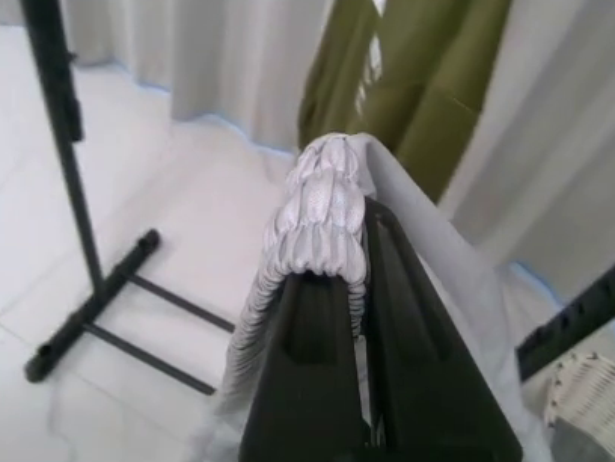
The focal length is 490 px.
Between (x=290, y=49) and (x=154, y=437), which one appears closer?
(x=154, y=437)

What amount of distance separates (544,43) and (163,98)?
106.8 centimetres

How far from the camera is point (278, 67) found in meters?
1.26

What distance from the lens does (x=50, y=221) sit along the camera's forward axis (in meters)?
1.15

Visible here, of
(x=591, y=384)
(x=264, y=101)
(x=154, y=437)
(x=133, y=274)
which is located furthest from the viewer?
(x=264, y=101)

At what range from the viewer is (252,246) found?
122.1 centimetres

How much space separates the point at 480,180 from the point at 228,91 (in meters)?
0.74

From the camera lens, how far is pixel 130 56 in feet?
4.77

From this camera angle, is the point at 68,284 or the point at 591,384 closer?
the point at 591,384

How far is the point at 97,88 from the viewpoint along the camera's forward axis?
4.811ft

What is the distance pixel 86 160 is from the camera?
1283 mm

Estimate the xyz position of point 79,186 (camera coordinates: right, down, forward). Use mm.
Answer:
(-369, -72, 781)

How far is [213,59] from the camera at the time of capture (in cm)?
133.3

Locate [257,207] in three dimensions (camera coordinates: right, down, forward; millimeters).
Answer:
(-136, -62, 1308)

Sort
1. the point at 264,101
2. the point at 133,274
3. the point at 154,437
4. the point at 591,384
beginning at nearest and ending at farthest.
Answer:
the point at 591,384
the point at 154,437
the point at 133,274
the point at 264,101

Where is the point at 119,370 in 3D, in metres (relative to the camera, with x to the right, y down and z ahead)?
(-0.376, 0.279, 0.973)

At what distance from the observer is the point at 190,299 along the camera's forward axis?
109.9 centimetres

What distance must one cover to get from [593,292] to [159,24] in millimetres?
1265

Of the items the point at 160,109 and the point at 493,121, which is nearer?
the point at 493,121

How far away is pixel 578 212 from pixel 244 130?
3.010ft

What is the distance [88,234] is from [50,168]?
0.49 metres

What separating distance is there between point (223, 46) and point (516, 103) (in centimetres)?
76.4

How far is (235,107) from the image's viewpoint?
1.43m
